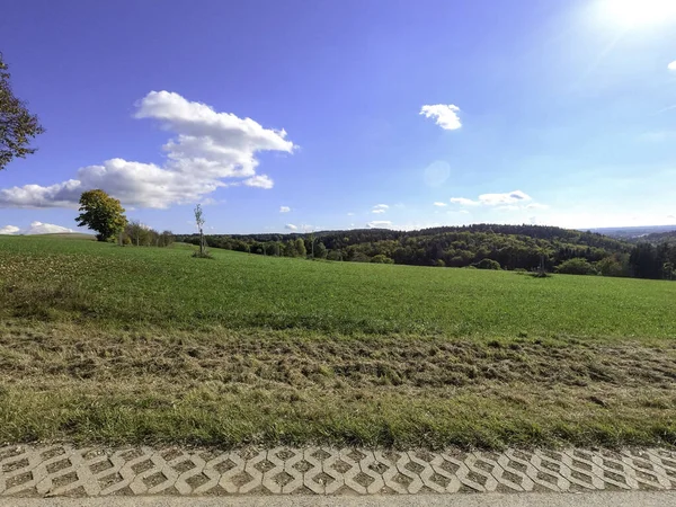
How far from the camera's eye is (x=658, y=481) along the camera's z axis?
3229 millimetres

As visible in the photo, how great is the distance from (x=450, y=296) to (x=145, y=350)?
13.5 m

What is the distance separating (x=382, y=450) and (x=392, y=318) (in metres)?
7.95

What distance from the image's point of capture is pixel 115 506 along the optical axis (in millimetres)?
2711

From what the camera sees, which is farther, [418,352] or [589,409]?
[418,352]

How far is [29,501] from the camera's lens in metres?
2.73

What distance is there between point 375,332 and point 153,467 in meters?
6.81

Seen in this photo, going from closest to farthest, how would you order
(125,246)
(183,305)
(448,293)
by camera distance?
(183,305) → (448,293) → (125,246)

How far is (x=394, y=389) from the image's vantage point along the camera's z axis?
19.2 ft

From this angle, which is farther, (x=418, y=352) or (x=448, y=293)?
(x=448, y=293)

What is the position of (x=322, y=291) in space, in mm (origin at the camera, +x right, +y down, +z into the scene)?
(-661, 1640, 15953)

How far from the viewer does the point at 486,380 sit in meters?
6.43

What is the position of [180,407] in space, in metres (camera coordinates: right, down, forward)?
(-1.82, 1.78, 4.24)

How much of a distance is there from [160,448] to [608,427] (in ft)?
15.3

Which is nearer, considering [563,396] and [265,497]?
[265,497]

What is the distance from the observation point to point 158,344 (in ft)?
25.0

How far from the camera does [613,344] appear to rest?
9203mm

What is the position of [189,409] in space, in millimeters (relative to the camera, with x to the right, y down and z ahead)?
(-1682, 1771, 4168)

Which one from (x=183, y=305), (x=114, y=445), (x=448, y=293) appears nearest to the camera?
(x=114, y=445)

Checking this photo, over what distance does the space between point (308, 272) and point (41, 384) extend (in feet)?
68.0

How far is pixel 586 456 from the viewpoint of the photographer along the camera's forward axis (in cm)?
356

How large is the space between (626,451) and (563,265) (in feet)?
282

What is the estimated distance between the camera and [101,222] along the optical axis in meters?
63.4
